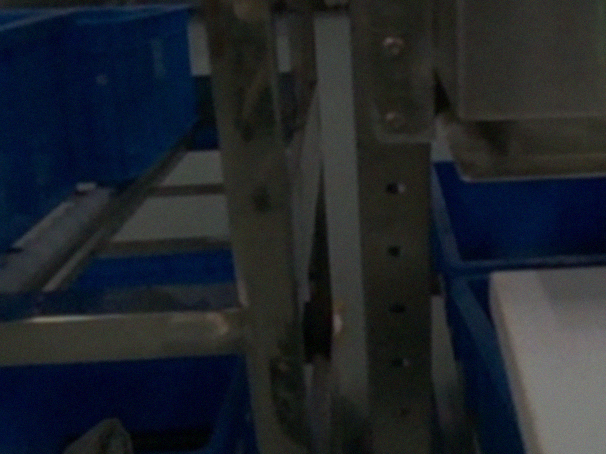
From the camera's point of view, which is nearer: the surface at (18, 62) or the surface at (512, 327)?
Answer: surface at (512, 327)
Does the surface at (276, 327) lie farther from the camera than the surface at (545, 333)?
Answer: Yes
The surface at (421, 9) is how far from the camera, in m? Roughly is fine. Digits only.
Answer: 0.55
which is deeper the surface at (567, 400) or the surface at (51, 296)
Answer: surface at (51, 296)
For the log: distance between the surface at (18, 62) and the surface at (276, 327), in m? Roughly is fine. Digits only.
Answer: 0.33
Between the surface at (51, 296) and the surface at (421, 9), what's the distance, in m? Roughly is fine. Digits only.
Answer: 0.34
